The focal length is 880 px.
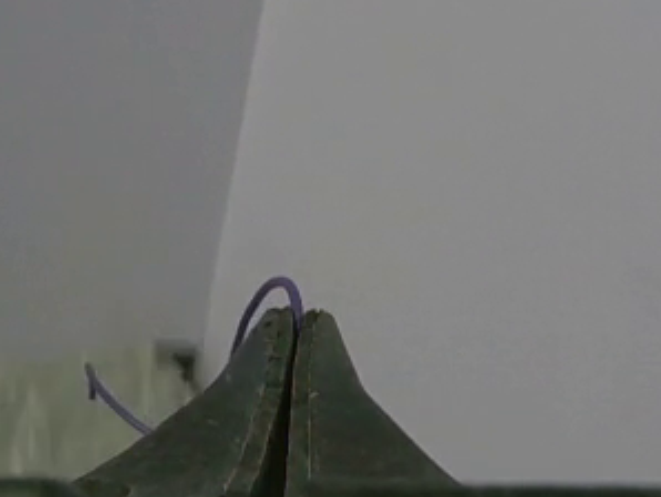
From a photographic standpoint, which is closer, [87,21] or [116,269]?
[87,21]

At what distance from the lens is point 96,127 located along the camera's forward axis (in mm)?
689

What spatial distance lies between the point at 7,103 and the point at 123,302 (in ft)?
0.77

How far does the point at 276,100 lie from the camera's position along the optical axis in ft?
2.24

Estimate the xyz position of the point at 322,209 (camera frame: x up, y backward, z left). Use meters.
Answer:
(0.028, -0.632, 0.006)

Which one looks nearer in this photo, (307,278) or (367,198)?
(367,198)

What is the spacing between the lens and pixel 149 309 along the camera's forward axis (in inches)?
32.56

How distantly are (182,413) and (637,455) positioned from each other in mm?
347

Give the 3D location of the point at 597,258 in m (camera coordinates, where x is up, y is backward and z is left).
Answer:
(-0.004, -0.408, -0.125)

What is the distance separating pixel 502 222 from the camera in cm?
46.4

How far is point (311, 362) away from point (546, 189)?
1.108 feet

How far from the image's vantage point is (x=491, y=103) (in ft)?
1.52

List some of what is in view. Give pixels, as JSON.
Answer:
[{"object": "purple wire", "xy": [280, 280]}]

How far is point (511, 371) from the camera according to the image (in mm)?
468

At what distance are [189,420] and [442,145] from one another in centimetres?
42.2

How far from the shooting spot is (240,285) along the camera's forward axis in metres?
0.77

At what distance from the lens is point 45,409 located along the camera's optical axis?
2.497 ft

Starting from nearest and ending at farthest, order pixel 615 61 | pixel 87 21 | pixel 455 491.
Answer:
pixel 455 491
pixel 615 61
pixel 87 21
